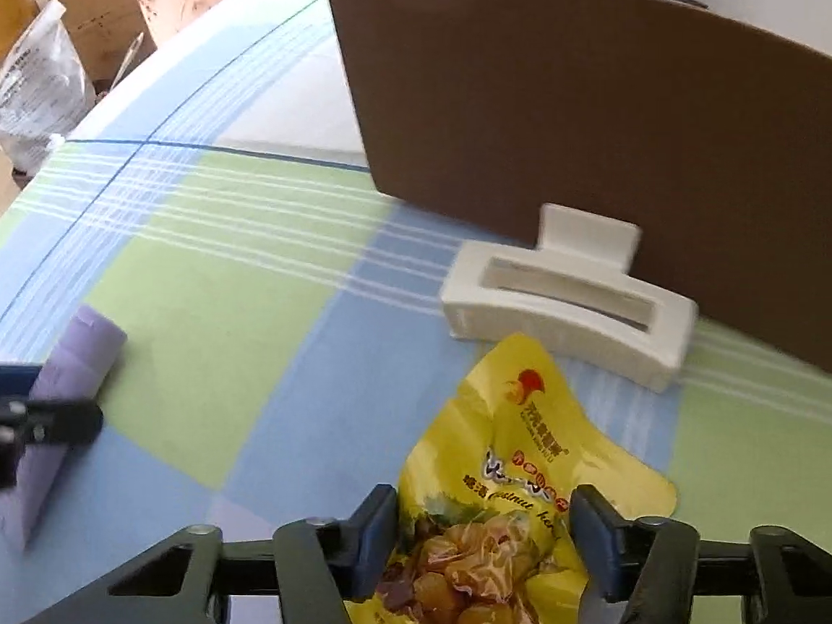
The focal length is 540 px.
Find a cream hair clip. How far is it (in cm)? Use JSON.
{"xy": [569, 313], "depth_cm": 18.4}
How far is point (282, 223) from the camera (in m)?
0.26
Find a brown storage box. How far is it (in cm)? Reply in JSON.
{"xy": [703, 172], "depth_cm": 15.4}
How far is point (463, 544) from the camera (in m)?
0.13
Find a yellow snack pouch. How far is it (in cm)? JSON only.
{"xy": [494, 533], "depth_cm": 12.7}
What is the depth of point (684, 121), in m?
0.14
